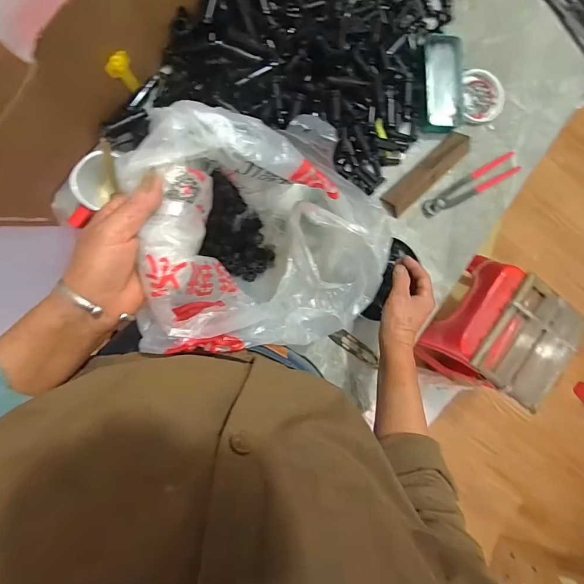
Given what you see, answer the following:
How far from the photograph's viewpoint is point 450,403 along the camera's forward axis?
1688mm

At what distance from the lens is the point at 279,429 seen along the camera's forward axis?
24.5 cm

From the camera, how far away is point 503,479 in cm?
176.2

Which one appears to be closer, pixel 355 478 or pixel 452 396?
pixel 355 478

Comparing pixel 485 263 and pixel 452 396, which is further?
pixel 452 396

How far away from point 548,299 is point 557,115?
0.56 metres

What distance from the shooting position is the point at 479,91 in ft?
1.98

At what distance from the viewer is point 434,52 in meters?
0.56

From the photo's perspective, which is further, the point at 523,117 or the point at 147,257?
the point at 523,117

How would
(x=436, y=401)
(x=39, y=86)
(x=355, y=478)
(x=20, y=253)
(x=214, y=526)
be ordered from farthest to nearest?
(x=436, y=401) > (x=20, y=253) > (x=39, y=86) > (x=355, y=478) > (x=214, y=526)

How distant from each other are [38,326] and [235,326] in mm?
162

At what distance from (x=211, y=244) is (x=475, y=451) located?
1.72 m

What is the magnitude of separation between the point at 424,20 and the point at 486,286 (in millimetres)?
729

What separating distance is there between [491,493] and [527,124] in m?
1.72

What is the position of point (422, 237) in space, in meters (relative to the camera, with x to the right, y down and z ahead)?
(0.232, -0.102, 0.625)

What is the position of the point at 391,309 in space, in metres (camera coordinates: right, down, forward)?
(0.140, 0.020, 0.509)

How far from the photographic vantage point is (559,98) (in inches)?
24.98

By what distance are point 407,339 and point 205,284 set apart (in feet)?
0.97

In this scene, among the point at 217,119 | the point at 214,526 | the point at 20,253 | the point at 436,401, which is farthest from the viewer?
the point at 436,401

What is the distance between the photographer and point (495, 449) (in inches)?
68.20

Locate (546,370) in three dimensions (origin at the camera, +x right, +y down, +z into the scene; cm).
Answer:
(73.9, 21.6, 107.8)

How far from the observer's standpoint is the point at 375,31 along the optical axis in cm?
54.1

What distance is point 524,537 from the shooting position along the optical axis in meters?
1.79
